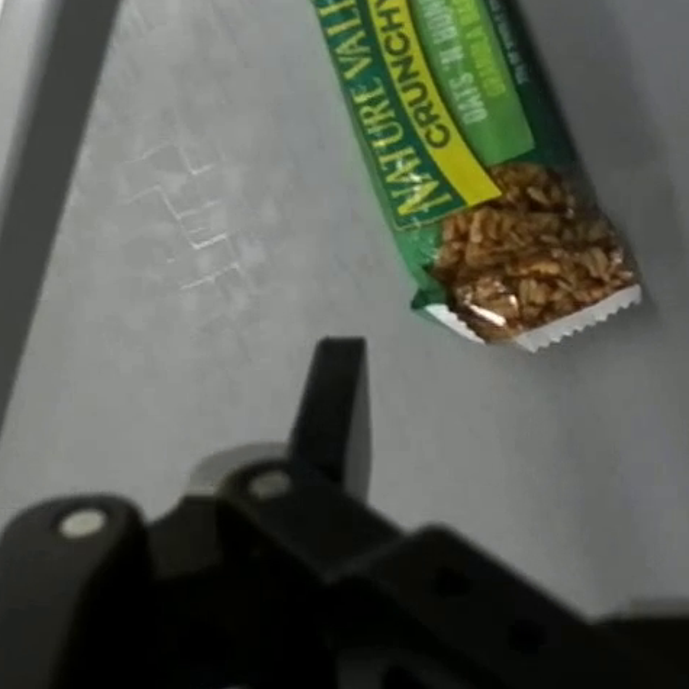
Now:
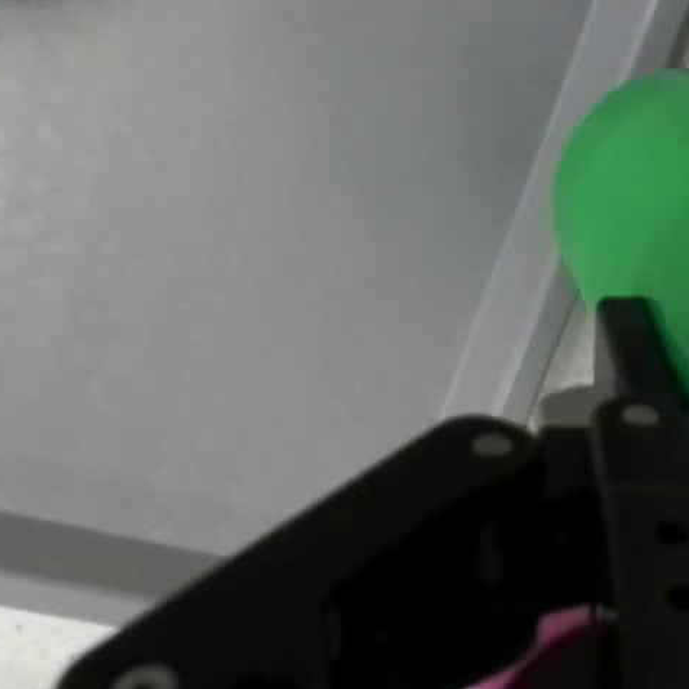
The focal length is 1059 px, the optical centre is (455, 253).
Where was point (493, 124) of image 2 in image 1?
out of view
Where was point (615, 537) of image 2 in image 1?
on the gripper
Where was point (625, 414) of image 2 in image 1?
on the gripper
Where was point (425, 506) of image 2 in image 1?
on the gripper
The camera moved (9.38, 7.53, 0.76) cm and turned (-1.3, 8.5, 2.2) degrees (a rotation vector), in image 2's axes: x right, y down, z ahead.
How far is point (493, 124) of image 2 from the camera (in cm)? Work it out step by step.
In image 1: out of view, so can't triangulate
Depth by eye ≈ 29.4 cm
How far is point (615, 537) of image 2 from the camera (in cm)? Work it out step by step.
In image 1: it moves with the camera, so can't triangulate
Depth by eye ≈ 9.6 cm
